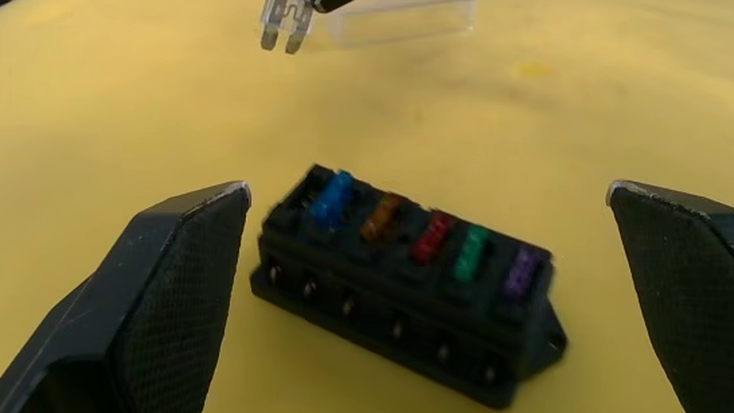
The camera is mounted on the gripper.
the black fuse box real width:
4.7 cm
Euclidean the blue fuse at pixel <328, 209>–the black fuse box at pixel <441, 293>:
4.4 cm
depth to the blue fuse at pixel <328, 209>:
16.9 cm
length estimate for the black fuse box:
10.2 cm
distance camera to the black fuse box:
15.1 cm
